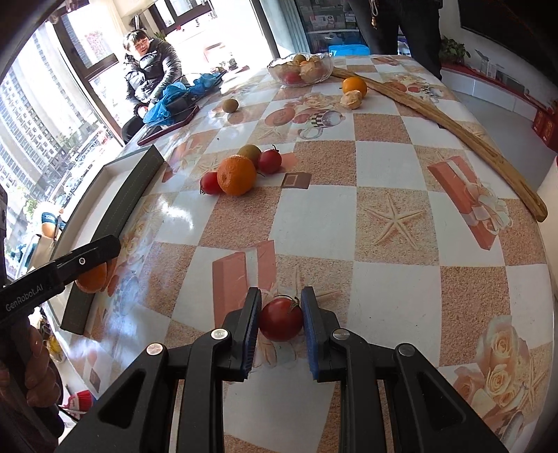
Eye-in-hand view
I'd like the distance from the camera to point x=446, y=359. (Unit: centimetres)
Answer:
It's roughly 8.4 cm from the lens.
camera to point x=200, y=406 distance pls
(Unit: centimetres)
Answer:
Close to 4.2 cm.
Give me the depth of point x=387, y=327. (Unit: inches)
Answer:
4.2 in or so.
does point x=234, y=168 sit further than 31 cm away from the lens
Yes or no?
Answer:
No
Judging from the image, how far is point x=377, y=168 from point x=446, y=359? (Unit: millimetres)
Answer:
That's roughly 159 mm.
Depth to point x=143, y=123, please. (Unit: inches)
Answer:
45.0 in from the camera.
